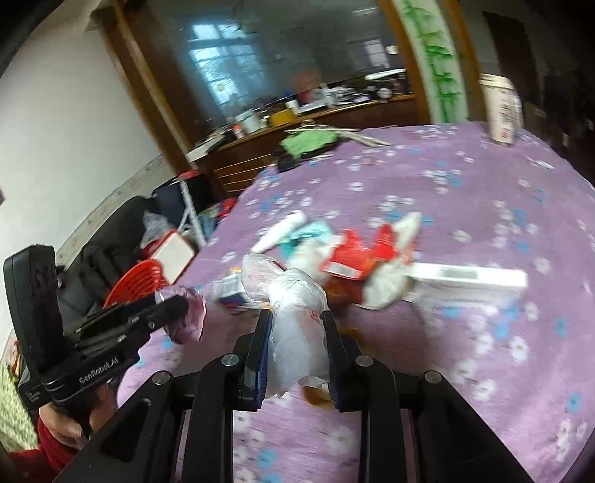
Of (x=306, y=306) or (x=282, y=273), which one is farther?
(x=282, y=273)

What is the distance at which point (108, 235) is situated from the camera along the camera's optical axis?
3.270 feet

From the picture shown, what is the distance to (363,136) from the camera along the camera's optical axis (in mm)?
582

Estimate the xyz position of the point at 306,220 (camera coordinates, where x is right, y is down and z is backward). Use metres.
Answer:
(0.015, -0.034, -0.376)

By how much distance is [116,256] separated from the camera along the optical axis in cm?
77.2

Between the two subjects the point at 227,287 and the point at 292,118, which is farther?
the point at 292,118

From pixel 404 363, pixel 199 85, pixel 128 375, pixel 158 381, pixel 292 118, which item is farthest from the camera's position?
pixel 199 85

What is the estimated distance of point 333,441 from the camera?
0.133 metres

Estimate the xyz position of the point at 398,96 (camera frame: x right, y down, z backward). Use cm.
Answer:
(37.0, -53.8, -65.8)

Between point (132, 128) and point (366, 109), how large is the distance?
1.604 meters

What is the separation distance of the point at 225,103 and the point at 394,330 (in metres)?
1.336

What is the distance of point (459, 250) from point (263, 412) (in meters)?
0.286

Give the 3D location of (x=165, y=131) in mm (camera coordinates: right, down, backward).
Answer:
(-888, -768, -1248)

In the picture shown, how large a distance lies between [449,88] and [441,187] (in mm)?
748

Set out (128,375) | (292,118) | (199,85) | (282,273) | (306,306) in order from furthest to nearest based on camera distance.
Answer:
1. (199,85)
2. (292,118)
3. (128,375)
4. (282,273)
5. (306,306)

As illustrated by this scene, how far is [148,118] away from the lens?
3.667 feet

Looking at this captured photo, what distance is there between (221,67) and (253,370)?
4.454 feet

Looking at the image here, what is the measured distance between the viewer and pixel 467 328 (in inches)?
6.36

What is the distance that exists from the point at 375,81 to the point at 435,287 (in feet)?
2.910

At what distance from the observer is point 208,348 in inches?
10.11

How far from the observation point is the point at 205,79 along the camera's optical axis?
101.1cm

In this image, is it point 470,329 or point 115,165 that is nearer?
point 470,329

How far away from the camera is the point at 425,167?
0.396 m
